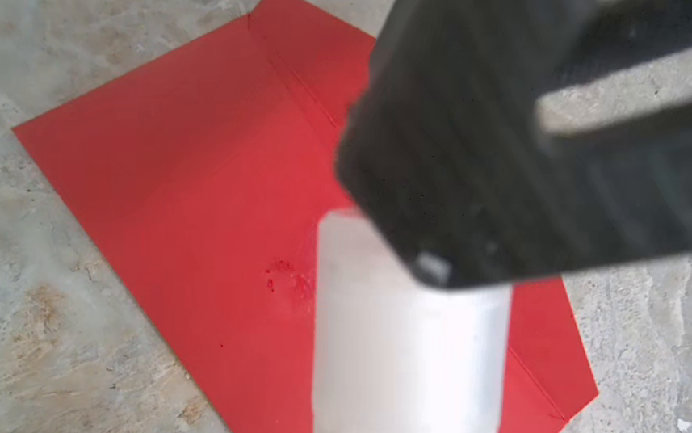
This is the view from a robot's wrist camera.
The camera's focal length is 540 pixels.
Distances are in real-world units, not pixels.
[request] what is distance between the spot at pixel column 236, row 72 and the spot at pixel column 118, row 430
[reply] Roughly 14.6 centimetres.
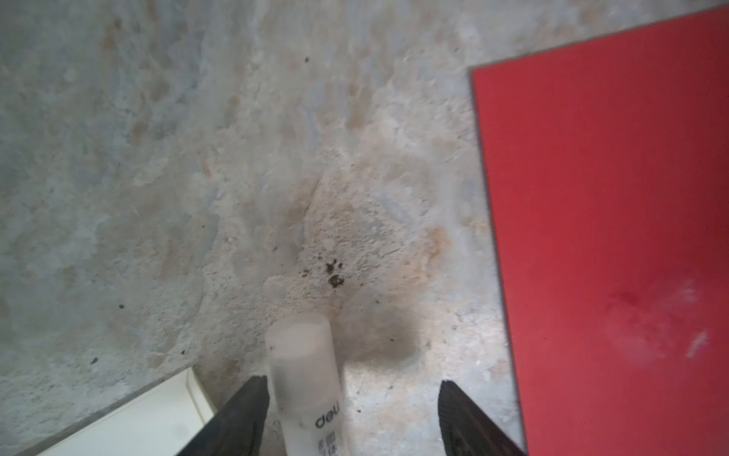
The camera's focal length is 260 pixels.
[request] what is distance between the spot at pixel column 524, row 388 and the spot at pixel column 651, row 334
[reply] Roughly 5.9 centimetres.
